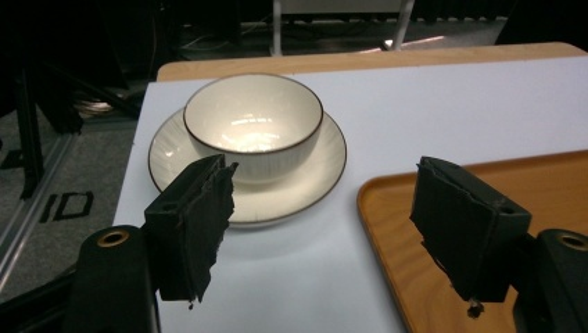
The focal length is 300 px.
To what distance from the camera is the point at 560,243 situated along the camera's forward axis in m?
0.061

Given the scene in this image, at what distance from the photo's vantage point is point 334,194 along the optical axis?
28.3 centimetres

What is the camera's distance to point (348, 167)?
1.012ft

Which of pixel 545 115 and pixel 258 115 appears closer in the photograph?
pixel 258 115

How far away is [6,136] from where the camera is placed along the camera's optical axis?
47.99 inches

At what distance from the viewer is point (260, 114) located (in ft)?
1.009

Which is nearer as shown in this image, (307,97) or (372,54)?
(307,97)

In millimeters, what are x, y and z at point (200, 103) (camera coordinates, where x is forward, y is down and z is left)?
(266, -56, 83)

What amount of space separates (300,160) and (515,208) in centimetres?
17.9

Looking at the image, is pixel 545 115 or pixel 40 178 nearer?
pixel 545 115

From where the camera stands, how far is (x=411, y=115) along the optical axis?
377 mm

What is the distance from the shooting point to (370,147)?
0.332 meters

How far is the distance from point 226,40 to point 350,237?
189.2 centimetres

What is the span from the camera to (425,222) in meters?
0.093

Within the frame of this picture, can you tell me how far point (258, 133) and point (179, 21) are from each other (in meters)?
1.778

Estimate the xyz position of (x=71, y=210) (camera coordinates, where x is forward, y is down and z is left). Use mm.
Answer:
(990, 144, 739)

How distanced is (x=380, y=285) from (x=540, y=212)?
0.175m
